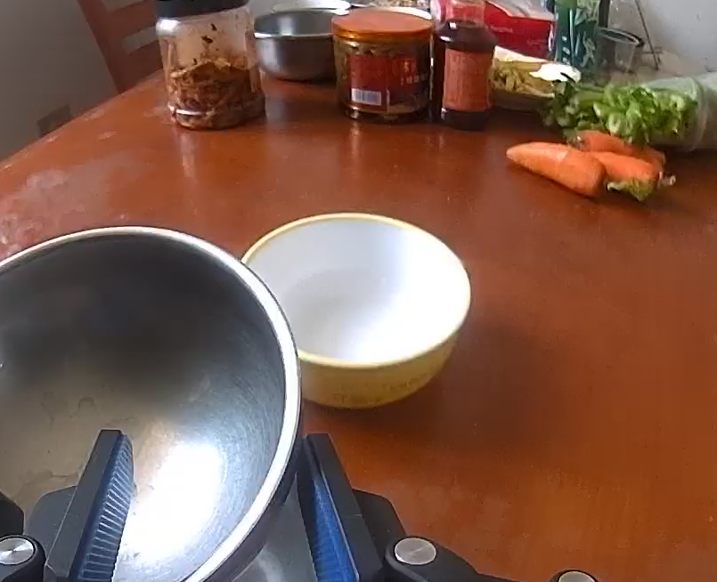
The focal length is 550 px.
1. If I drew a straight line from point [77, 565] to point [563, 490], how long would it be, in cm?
22.0cm
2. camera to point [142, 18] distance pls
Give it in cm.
111.7cm
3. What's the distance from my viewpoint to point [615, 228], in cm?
40.1cm
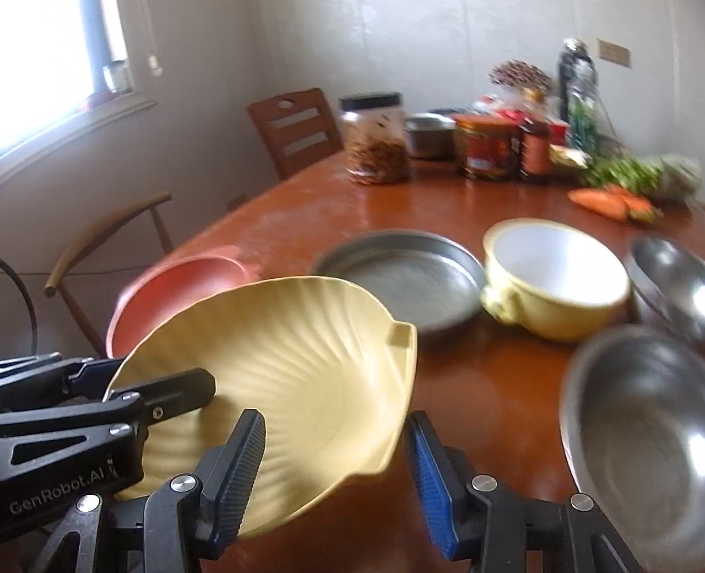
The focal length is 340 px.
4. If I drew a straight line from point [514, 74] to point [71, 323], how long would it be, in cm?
152.6cm
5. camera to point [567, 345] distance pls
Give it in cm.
20.6cm
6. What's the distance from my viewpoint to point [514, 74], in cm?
81.7cm
